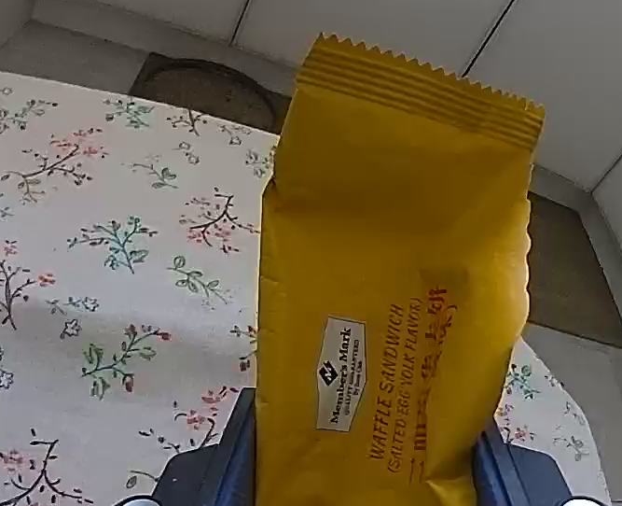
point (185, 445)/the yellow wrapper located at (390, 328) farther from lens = point (185, 445)
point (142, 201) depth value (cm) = 37.1
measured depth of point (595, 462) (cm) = 37.4
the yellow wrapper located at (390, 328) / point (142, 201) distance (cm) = 30.0
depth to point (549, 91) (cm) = 97.7
